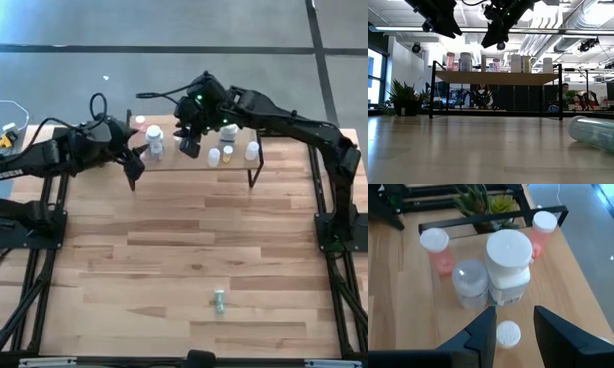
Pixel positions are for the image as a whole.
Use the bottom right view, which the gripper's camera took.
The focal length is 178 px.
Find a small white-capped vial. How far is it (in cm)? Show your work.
Position in the image: (507, 334)
Edge pixels: (508, 320), (508, 348)
Span in the image = 348 - 320 = 28 px
Actual span ≈ 2.0 cm
Depth = focal length * actual span / span in the image = 178 * 2.0 / 28 = 12.7 cm
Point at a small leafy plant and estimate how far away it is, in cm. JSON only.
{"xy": [482, 203], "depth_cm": 35.2}
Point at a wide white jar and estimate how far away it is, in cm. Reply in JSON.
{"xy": [508, 266], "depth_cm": 14.0}
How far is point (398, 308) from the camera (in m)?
0.346
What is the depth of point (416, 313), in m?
0.345
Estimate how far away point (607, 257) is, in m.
1.523
